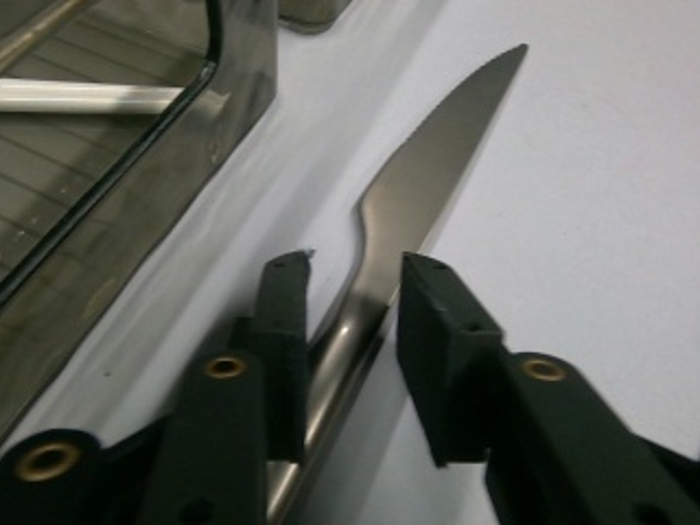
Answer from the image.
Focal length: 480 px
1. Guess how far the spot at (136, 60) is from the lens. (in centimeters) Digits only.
14.7
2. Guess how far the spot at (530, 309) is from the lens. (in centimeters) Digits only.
12.4
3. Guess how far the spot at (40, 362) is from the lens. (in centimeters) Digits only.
9.3
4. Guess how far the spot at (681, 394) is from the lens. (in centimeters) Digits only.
11.8
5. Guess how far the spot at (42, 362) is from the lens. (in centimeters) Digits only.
9.3
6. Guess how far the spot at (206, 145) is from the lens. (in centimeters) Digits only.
11.9
